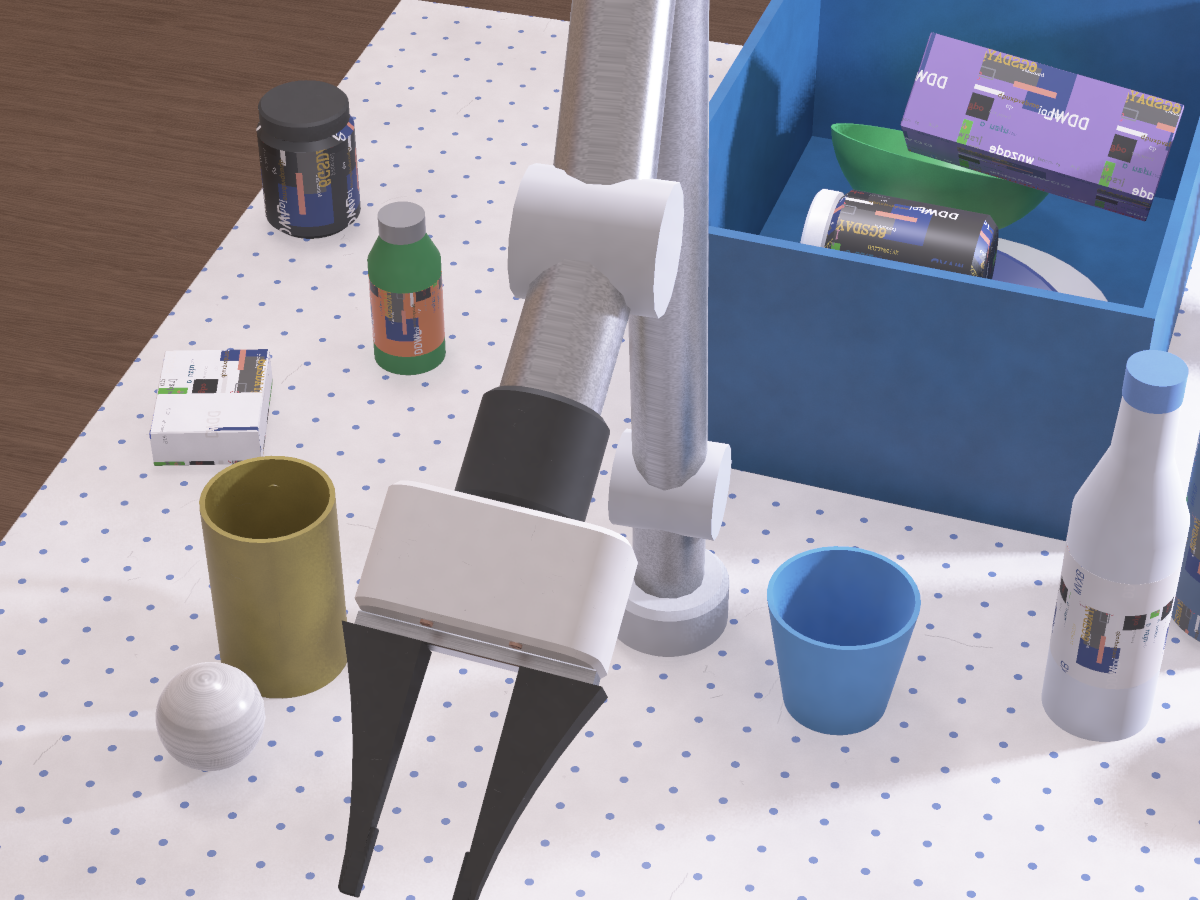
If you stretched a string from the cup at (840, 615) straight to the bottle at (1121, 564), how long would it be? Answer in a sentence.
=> The distance of the cup at (840, 615) from the bottle at (1121, 564) is about 0.17 m.
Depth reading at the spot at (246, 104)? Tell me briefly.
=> The camera depth at the spot at (246, 104) is 3.13 m.
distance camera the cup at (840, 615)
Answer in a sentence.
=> The cup at (840, 615) has a depth from the camera of 1.31 m.
